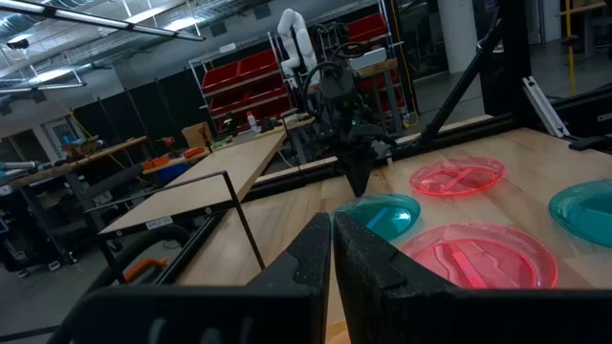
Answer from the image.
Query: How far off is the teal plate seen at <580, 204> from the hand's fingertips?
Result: It's 42.2 centimetres.
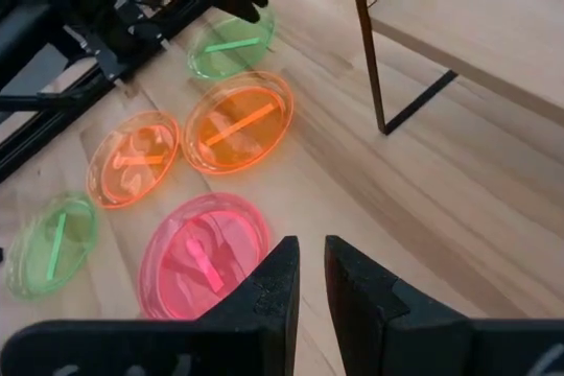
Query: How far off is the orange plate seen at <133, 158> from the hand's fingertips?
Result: It's 44.7 centimetres.
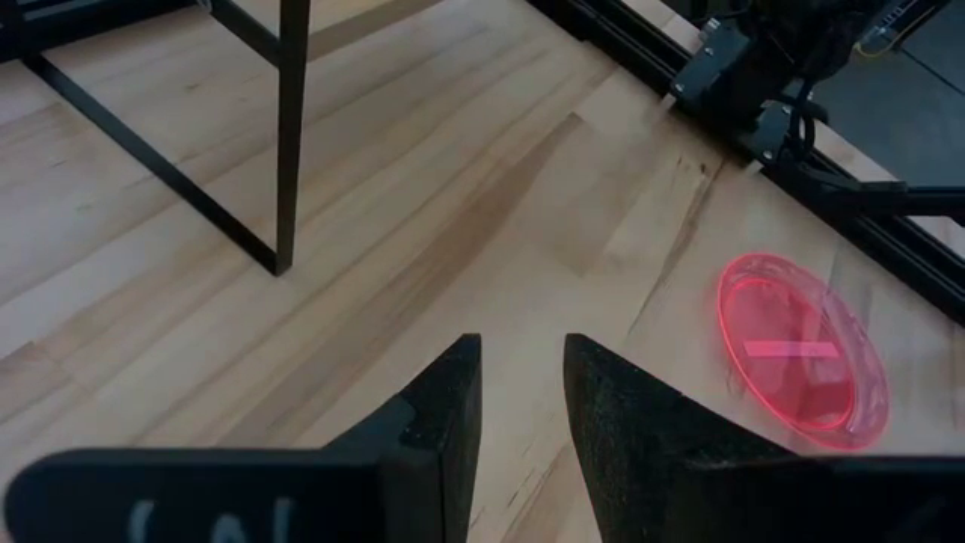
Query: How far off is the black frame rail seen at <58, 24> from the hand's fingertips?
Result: It's 36.1 centimetres.
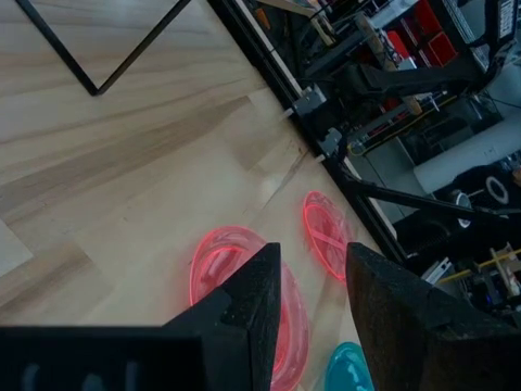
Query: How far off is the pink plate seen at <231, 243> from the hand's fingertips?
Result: It's 26.0 centimetres.
